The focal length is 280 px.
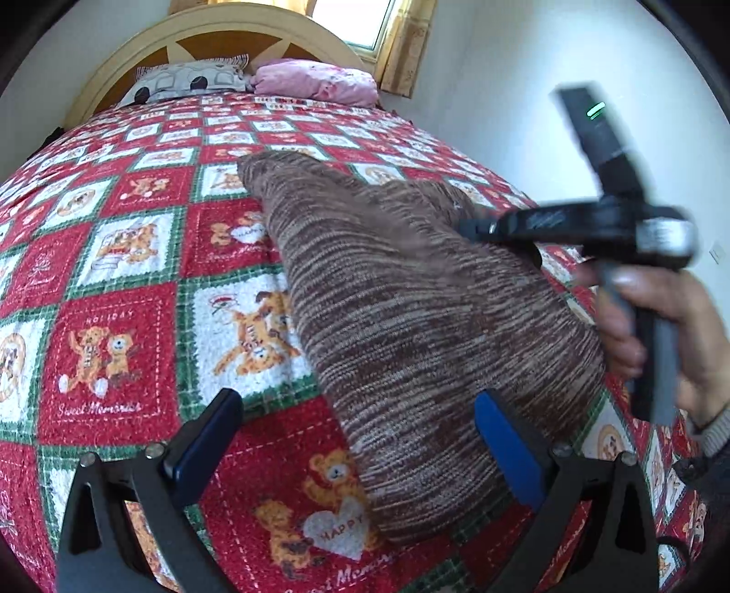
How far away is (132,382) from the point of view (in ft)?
0.326

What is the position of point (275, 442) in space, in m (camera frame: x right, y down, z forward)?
(-0.034, 0.056, 0.106)

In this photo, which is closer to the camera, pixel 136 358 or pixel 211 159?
pixel 136 358

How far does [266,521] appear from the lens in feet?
0.269

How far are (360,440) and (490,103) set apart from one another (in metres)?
2.072

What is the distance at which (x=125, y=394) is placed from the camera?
0.310 ft

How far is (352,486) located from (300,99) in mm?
1225

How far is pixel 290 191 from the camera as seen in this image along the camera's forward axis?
15.3 cm

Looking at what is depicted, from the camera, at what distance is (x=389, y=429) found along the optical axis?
0.311ft

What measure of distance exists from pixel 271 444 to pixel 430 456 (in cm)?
6.5

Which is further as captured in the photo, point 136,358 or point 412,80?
point 412,80

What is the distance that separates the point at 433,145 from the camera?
0.687 m

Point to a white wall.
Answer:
[524,91]

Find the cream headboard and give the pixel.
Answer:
(219, 32)

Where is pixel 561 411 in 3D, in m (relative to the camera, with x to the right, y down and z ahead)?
(0.109, 0.053, 0.113)

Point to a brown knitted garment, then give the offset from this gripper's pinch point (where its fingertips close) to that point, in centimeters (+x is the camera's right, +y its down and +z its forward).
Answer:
(410, 310), offset (2.3, -3.5, -1.4)

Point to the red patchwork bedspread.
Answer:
(114, 346)

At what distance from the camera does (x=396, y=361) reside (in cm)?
10.7

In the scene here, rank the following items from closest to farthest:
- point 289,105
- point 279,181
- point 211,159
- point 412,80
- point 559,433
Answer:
point 559,433
point 279,181
point 211,159
point 289,105
point 412,80

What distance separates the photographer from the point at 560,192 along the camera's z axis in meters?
1.117

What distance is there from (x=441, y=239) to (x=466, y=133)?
6.483 feet
